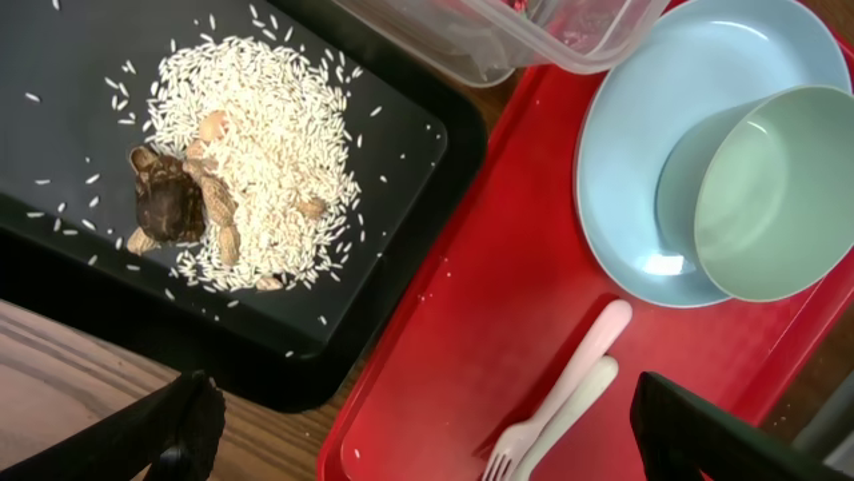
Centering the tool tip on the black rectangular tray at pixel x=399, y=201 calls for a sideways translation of 0.016 m left.
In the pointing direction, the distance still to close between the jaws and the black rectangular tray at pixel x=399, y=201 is 0.162 m.
